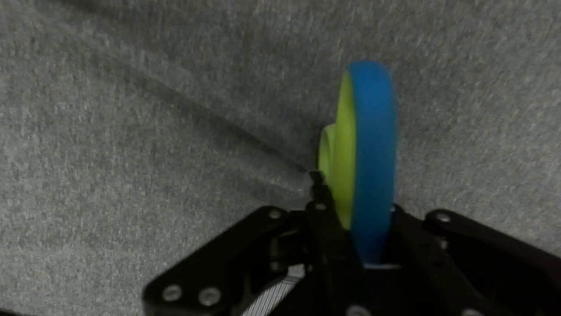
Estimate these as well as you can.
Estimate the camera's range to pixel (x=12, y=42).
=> 5.8 inches.
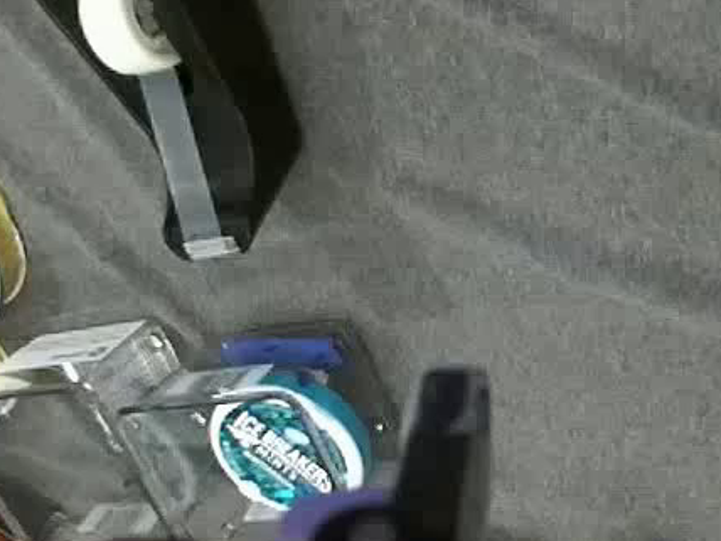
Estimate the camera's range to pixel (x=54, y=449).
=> 29.8 inches.
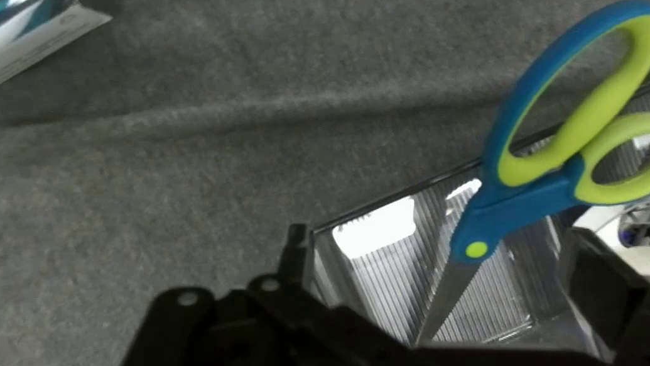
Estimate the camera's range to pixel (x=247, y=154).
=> 9.8 inches.
